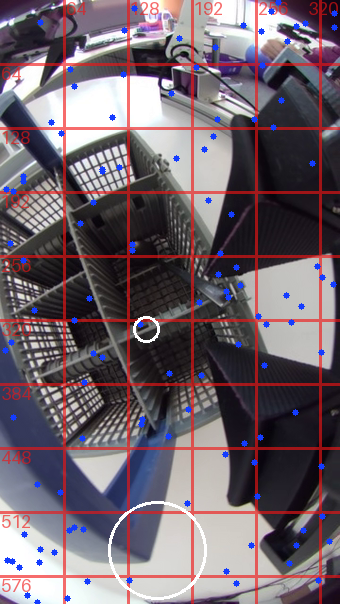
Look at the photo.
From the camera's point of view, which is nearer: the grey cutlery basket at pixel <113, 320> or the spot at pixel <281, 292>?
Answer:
grey cutlery basket at pixel <113, 320>
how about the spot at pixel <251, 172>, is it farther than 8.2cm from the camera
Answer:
No
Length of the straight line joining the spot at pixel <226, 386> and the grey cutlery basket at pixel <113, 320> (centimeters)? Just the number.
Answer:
8.4
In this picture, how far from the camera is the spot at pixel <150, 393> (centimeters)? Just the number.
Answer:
13.2
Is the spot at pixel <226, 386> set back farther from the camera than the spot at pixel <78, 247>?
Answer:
No
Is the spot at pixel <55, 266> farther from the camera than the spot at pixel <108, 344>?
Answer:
Yes
